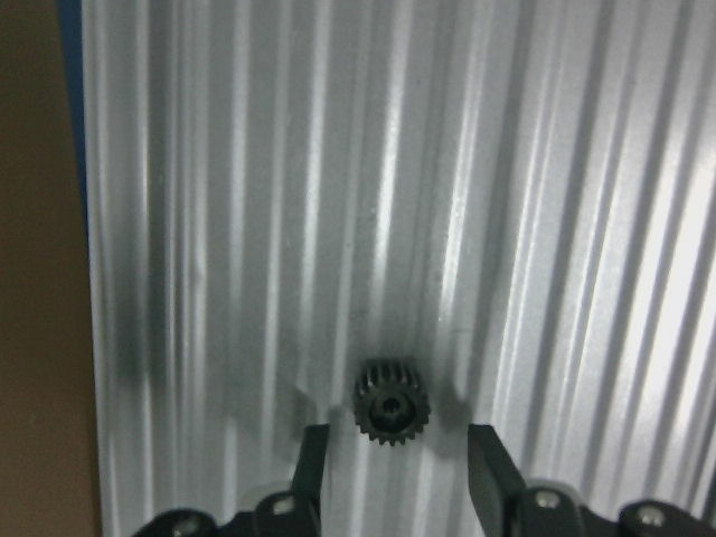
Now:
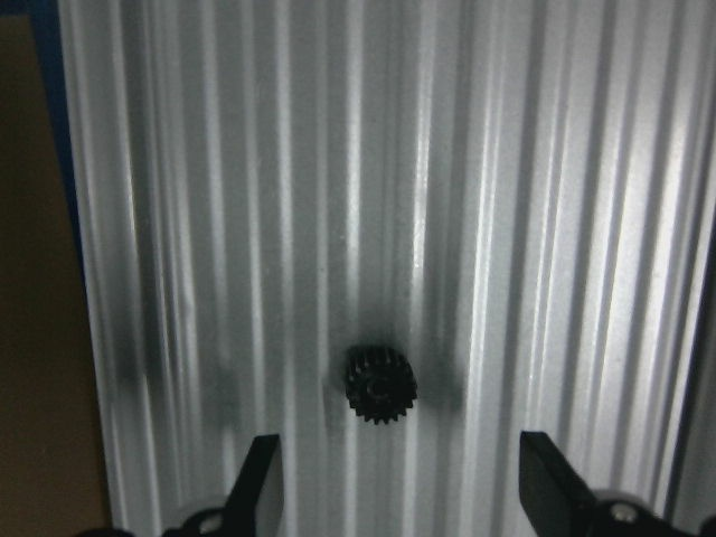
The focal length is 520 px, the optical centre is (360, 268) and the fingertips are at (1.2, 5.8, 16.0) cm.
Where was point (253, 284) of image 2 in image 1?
[271, 256]
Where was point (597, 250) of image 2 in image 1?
[652, 245]
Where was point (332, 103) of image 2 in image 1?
[374, 59]
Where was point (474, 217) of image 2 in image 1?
[520, 199]
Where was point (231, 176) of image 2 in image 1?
[256, 133]
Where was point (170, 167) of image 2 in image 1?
[190, 118]
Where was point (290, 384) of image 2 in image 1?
[303, 369]
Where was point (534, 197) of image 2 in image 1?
[587, 181]
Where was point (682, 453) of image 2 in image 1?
out of view
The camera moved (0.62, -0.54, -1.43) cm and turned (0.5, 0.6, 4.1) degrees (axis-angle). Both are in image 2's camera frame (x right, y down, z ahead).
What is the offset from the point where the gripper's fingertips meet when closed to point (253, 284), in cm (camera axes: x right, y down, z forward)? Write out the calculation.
Match in image 1: (271, 256)
Lens distortion: small
With the camera's turn undone = (271, 256) rotated by (-0.5, -0.6, -4.1) degrees = (265, 267)
Disparity in y = 267 - 284 = -17 px
Pixels from centre = 267 - 268 = -1 px
Depth = (focal length * move down - pixels from centre * move ahead) / disparity = (520 * (-0.54) - (-1) * (-1.43)) / (-17) = (-280.8 - 1.43) / (-17) = -282.23 / (-17) = 16.6 cm
Right of the camera = (x - centre x) * depth / focal length = (253 - 360) * 16.6 / 520 = -3.4 cm
Down from the camera = (y - centre y) * depth / focal length = (284 - 268) * 16.6 / 520 = 0.5 cm
From the fingertips = (right, down, depth) - fingertips = (-3.4, 0.5, 16.6) - (1.2, 5.8, 16.0) = (-4.6, -5.3, 0.6) cm
Between the fingers? no
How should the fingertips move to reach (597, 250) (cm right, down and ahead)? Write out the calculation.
Match in image 1: (652, 245)
Lens distortion: small
With the camera's turn undone = (652, 245) rotated by (-0.5, -0.6, -4.1) degrees = (643, 229)
Disparity in x = 643 - 597 = 46 px
Pixels from centre = 643 - 360 = 283 px
Depth = (focal length * move right - pixels from centre * move ahead) / disparity = (520 * 0.62 - 283 * (-1.43)) / 46 = (322.4 - (-404.69)) / 46 = 727.09 / 46 = 15.8 cm
Right of the camera = (x - centre x) * depth / focal length = (597 - 360) * 15.8 / 520 = 7.2 cm
Down from the camera = (y - centre y) * depth / focal length = (250 - 268) * 15.8 / 520 = -0.5 cm
From the fingertips = (right, down, depth) - fingertips = (7.2, -0.5, 15.8) - (1.2, 5.8, 16.0) = (6.0, -6.3, -0.2) cm
Between the fingers? no
